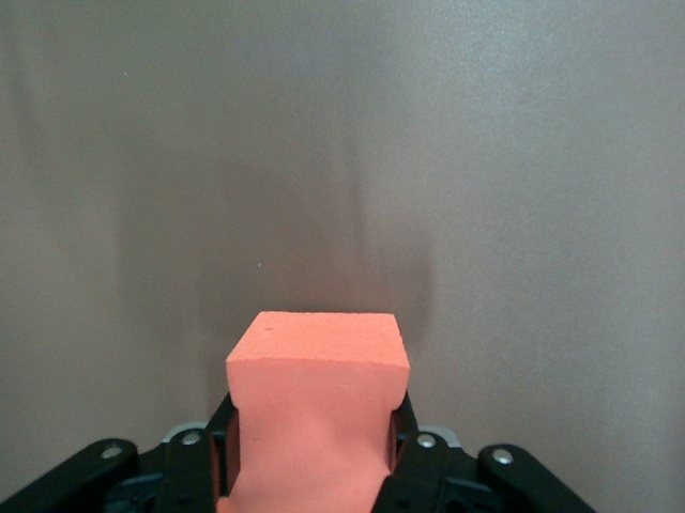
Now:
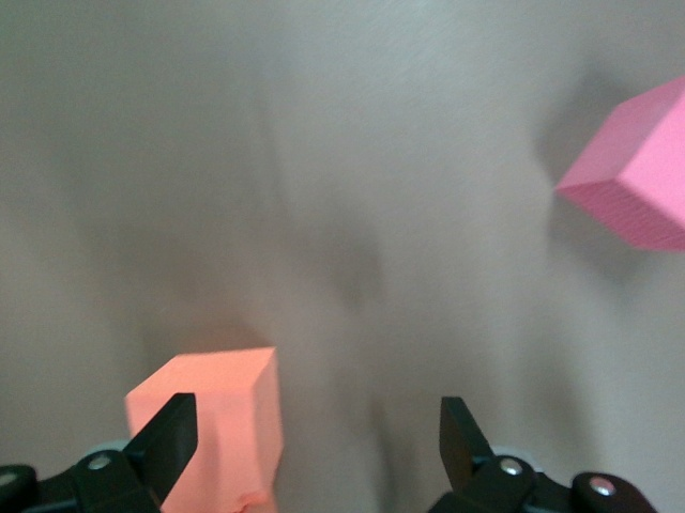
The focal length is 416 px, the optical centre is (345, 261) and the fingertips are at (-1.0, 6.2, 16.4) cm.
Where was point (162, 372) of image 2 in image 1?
[258, 331]
